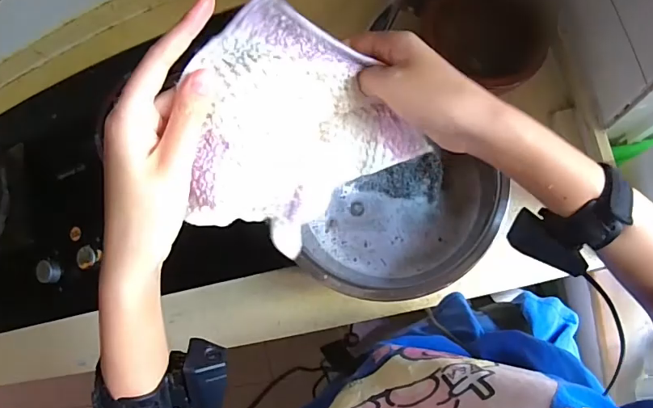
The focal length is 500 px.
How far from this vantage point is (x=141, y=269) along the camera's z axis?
27.0 centimetres

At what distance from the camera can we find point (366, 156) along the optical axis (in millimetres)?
387

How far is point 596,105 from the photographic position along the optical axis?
569 millimetres

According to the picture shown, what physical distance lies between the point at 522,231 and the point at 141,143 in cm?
28.0

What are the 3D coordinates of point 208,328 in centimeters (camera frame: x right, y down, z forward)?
(-16.6, 17.0, 66.2)

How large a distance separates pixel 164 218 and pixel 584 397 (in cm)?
26.0

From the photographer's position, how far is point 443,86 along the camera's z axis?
0.313m

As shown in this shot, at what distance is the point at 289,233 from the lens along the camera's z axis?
37.9 cm

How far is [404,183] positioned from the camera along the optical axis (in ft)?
2.019

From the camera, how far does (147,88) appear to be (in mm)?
259

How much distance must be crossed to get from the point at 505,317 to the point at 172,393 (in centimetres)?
34.0

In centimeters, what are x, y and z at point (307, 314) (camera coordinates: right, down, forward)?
(-2.5, 14.7, 65.3)

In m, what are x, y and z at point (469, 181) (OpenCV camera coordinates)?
(0.178, -0.030, 0.606)

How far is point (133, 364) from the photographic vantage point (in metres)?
0.287

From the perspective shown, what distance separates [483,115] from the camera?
1.003 ft

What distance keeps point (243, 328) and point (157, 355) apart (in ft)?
1.182

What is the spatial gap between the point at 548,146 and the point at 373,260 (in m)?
0.339
